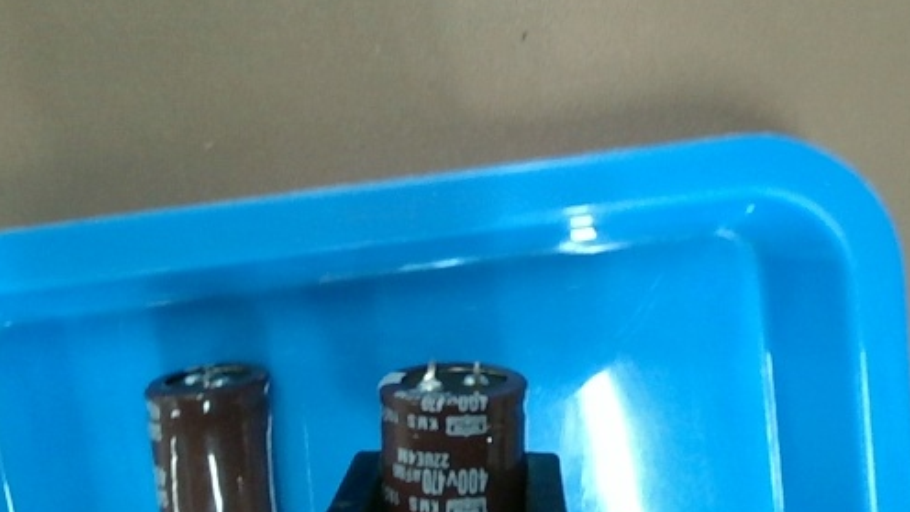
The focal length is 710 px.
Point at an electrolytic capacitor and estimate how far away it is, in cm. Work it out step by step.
Position in the image: (452, 496)
Endpoints: (383, 496), (523, 494)
Size in the image = √((523 − 383)² + (496 − 494)²) = 140 px
Real size ≈ 2.7 cm
Depth = focal length × real size ÷ size in the image = 710 × 2.7 ÷ 140 = 13.7 cm
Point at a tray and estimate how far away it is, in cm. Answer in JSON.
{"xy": [824, 355], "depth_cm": 18.1}
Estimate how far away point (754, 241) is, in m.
0.192
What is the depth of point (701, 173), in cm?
16.3
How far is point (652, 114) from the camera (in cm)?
19.4
